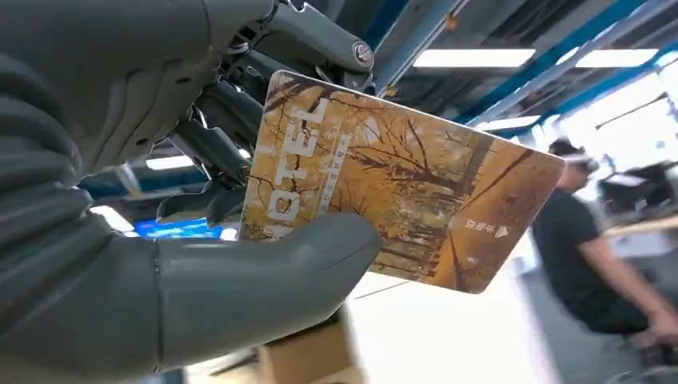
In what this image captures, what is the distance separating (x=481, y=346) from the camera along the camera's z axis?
0.346 meters

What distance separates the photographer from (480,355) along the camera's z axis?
342 mm
